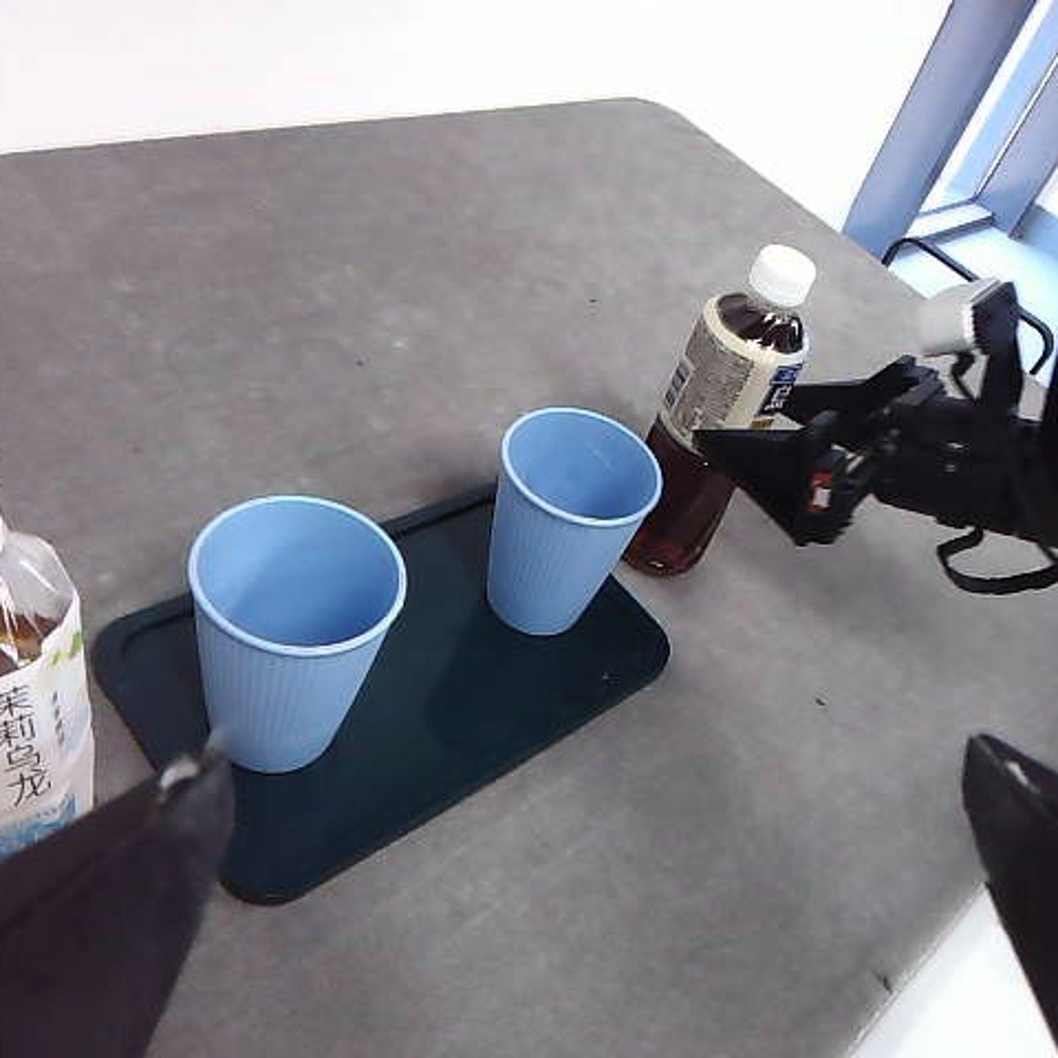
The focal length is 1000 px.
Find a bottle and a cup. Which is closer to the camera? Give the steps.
Bottle: pixel (743, 358), depth: about 51.8 cm
Cup: pixel (298, 578), depth: about 44.7 cm
Depths: 44.7 < 51.8
Closer: cup
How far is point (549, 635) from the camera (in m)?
0.564
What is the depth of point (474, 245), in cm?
82.6
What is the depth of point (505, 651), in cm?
54.7
